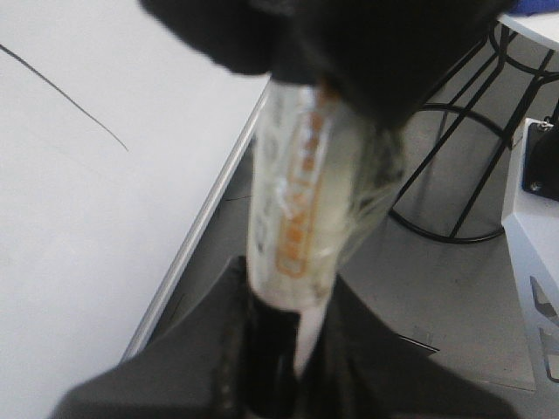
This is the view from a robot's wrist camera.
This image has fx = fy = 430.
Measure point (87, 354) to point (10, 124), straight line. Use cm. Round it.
Just about 19 centimeters.
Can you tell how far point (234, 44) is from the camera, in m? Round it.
Its depth is about 0.06 meters.
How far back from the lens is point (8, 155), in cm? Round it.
Maybe 29 centimeters.
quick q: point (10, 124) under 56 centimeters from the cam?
yes
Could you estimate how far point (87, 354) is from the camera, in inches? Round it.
About 14 inches.
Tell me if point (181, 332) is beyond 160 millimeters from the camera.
no
